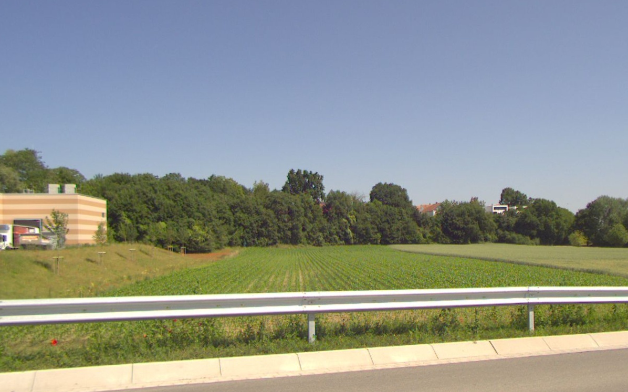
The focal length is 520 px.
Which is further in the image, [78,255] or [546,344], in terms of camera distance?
[78,255]

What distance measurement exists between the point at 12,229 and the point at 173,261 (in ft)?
68.5

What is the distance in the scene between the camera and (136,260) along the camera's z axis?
63900 millimetres

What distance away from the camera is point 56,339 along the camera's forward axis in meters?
22.1

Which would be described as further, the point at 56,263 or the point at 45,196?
the point at 45,196

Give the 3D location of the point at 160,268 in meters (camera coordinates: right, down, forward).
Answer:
(-16.62, 7.72, 56.85)

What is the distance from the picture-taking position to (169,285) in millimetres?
40135

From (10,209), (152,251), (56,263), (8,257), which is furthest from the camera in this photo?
(152,251)

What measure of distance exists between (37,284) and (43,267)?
6.17m

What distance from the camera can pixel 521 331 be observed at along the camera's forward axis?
27.7 ft

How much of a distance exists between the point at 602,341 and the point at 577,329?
41 centimetres

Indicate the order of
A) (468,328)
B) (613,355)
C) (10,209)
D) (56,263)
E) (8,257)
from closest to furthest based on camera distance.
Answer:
(613,355) < (468,328) < (8,257) < (56,263) < (10,209)

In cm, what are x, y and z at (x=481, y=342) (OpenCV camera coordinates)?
(248, 209, 741)

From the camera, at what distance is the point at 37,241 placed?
5020cm

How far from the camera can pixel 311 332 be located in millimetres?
7711

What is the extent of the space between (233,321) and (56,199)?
67214 millimetres

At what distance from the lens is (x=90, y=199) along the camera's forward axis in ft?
239

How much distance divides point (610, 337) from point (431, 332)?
307 cm

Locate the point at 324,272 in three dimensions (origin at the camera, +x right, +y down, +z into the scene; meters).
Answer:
(1.07, 7.45, 51.68)

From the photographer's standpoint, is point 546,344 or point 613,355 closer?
point 613,355

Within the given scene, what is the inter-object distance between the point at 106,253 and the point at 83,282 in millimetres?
17289

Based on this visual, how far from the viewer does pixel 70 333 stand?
2312 cm

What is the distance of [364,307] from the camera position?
25.3 feet
